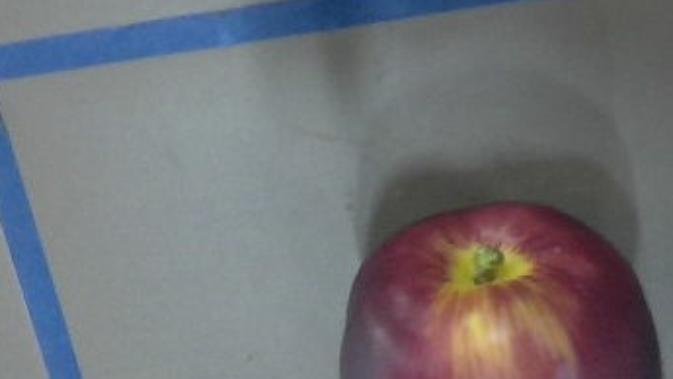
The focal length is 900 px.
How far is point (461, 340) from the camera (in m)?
0.206
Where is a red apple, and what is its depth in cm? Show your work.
Pixel: (502, 364)
Endpoints: (342, 371), (660, 371)
Apparent size = 660 - 342 = 318 px
True size ≈ 7.8 cm
Depth = focal length * true size / apparent size = 900 * 7.8 / 318 = 22.1 cm
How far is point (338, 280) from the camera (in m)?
0.257
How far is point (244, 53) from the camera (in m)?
0.242
